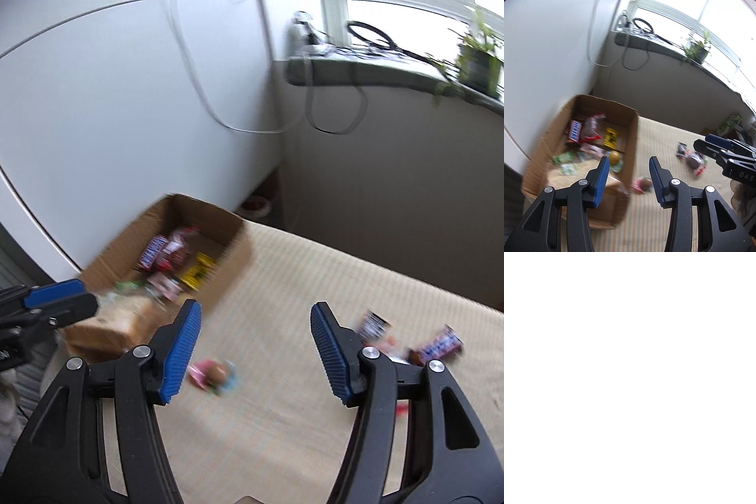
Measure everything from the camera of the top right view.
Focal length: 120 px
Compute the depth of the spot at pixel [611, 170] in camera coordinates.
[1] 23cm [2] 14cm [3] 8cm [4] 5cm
[1] 23cm
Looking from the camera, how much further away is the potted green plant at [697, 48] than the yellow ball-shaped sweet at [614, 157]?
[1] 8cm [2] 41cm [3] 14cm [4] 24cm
[4] 24cm
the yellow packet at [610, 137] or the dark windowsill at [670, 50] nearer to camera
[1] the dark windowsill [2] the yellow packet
[2] the yellow packet
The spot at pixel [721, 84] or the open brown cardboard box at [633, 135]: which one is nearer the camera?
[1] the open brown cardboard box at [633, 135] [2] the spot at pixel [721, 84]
[1] the open brown cardboard box at [633, 135]
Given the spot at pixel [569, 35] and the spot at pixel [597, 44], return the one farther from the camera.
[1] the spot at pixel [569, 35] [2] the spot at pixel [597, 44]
[2] the spot at pixel [597, 44]
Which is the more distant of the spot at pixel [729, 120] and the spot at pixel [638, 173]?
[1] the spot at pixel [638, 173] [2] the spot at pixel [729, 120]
[2] the spot at pixel [729, 120]
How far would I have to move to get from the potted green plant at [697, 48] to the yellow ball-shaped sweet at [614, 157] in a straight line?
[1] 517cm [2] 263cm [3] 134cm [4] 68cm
[4] 68cm
